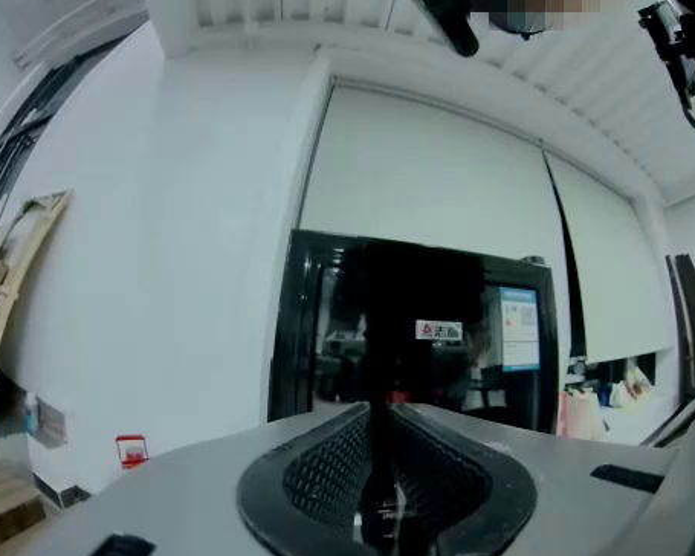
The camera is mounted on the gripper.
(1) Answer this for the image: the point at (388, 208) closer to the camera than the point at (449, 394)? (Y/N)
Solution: N
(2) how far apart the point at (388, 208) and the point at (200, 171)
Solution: 35.2 inches
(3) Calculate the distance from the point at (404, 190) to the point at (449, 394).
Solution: 44.5 inches
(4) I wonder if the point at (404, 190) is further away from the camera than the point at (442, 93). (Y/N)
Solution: N
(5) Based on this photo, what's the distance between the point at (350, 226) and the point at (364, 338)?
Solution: 34.9 inches
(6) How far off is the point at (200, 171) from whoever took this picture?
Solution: 35.8 inches
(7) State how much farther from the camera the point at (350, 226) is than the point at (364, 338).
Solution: 32.7 inches
